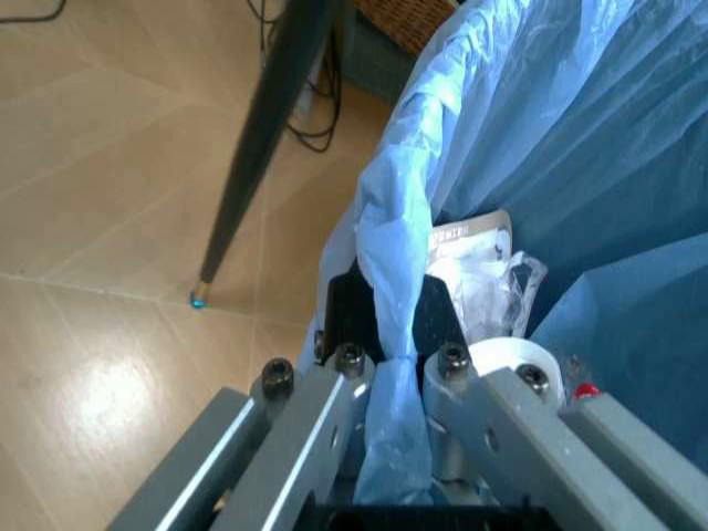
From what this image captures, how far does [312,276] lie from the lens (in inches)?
34.73

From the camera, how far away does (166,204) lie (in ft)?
2.538

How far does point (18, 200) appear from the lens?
2.165 ft

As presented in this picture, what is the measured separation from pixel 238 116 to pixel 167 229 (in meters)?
0.289

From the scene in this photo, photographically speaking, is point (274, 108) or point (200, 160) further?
point (200, 160)

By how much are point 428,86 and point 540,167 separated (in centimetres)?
11.4

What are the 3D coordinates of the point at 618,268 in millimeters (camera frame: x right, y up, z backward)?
(149, 1, -196)

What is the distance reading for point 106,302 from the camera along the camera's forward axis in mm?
677

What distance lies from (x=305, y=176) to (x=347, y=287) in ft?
2.811

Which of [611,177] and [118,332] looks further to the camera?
[118,332]

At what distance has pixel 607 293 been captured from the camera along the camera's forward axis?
202 mm

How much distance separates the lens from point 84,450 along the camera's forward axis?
605 mm

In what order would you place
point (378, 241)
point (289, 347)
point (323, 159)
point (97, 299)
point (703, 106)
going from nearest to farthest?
point (378, 241)
point (703, 106)
point (97, 299)
point (289, 347)
point (323, 159)

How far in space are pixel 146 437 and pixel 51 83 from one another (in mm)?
587

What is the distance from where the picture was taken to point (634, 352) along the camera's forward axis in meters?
0.193

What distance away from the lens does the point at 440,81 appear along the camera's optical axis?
0.394 ft

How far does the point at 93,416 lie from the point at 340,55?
922 mm

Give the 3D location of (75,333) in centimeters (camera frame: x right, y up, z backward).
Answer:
(-50.2, -8.7, -64.3)

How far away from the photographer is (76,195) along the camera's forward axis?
0.703 m

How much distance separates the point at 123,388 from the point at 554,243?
2.363ft

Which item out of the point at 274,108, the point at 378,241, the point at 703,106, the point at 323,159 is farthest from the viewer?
the point at 323,159

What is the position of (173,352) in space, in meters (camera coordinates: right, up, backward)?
(-0.354, -0.123, -0.705)

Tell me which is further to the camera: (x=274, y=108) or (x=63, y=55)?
(x=63, y=55)
